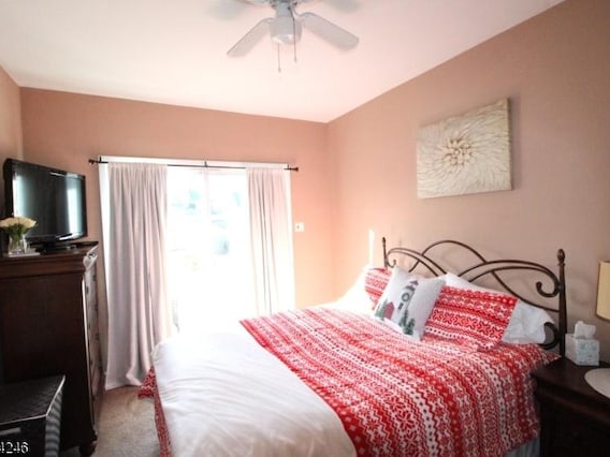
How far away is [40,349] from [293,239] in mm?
2421

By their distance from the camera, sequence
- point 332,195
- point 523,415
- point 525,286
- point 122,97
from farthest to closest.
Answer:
point 332,195 > point 122,97 > point 525,286 > point 523,415

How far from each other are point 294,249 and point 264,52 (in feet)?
7.06

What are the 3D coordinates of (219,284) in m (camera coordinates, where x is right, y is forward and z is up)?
(-0.89, 3.57, -0.59)

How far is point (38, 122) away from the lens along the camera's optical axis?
2.84m

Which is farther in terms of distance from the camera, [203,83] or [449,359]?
[203,83]

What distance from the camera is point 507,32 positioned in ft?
6.96

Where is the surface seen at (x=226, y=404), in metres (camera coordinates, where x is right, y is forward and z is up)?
(-0.32, 1.38, -0.72)

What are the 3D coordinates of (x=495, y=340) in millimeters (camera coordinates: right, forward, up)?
(1039, 1816, -611)

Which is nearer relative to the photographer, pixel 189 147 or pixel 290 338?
pixel 290 338

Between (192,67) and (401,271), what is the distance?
7.03 ft

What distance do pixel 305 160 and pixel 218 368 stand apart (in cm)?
270

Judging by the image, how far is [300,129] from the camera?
154 inches

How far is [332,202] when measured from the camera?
406 centimetres

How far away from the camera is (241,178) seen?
11.9 ft

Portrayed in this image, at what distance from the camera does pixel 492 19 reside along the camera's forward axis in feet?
6.56

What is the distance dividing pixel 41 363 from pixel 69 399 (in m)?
0.28

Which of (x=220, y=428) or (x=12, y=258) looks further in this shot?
(x=12, y=258)

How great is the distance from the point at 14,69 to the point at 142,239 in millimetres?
1520

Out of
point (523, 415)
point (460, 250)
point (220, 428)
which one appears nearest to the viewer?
point (220, 428)

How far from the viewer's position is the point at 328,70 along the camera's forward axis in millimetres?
2619

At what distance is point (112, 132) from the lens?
3.07m

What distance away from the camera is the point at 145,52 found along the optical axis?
7.39 ft
